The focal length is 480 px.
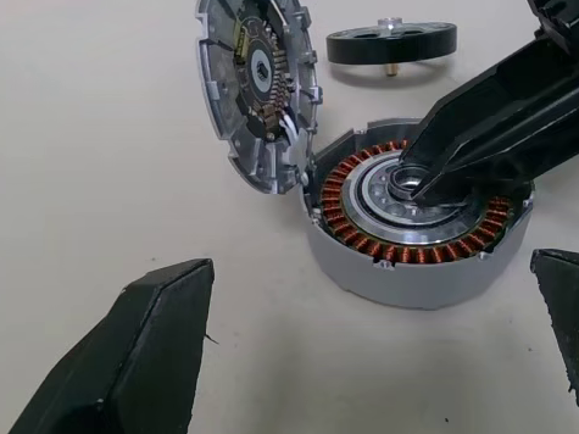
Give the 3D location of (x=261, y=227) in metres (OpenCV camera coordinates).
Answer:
(-0.011, 0.004, 0.197)

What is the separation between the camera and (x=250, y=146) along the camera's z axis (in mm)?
151

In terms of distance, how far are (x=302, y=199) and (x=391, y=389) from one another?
0.071 meters

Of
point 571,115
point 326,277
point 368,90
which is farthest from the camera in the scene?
point 368,90

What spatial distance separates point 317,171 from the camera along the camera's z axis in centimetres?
19.0

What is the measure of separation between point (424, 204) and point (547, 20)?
7.0 cm

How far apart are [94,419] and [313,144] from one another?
18.3cm

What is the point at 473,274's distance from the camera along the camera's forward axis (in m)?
0.153

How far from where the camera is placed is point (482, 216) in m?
0.163

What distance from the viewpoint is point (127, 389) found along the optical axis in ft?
0.212

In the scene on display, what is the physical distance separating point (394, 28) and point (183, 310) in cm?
24.4

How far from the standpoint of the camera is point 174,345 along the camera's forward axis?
82mm

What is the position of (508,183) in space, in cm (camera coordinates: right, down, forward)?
(7.3, -1.1, 15.7)

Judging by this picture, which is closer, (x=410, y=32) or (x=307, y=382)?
(x=307, y=382)

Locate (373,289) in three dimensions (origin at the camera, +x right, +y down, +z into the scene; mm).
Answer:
(28, 24, 160)

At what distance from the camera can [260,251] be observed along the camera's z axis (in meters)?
0.188

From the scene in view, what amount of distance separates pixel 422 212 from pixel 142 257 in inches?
4.24

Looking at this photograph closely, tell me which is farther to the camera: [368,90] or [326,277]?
[368,90]

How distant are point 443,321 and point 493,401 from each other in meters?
0.030

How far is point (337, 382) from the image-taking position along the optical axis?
5.75 inches

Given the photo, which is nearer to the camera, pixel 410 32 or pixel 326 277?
pixel 326 277

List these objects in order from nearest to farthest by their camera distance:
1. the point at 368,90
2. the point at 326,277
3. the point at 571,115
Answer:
the point at 571,115 → the point at 326,277 → the point at 368,90

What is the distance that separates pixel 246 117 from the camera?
152 mm
